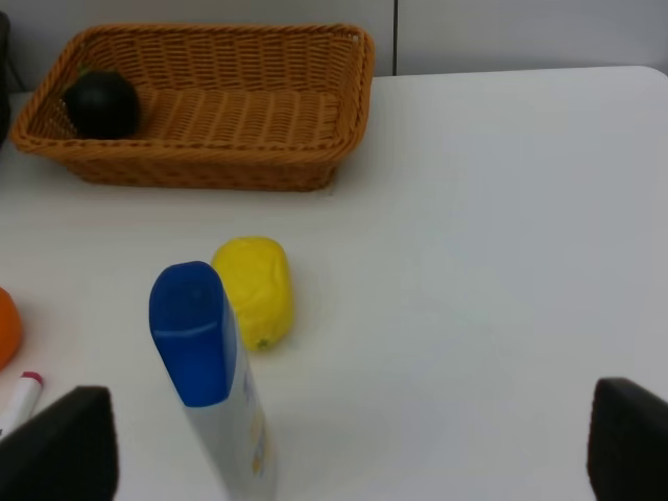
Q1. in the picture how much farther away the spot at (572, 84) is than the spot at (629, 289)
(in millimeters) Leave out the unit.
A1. 182

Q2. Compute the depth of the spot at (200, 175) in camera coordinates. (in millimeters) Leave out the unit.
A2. 544

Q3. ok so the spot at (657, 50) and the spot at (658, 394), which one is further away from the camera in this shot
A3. spot at (657, 50)

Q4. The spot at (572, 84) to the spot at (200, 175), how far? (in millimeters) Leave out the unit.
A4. 386

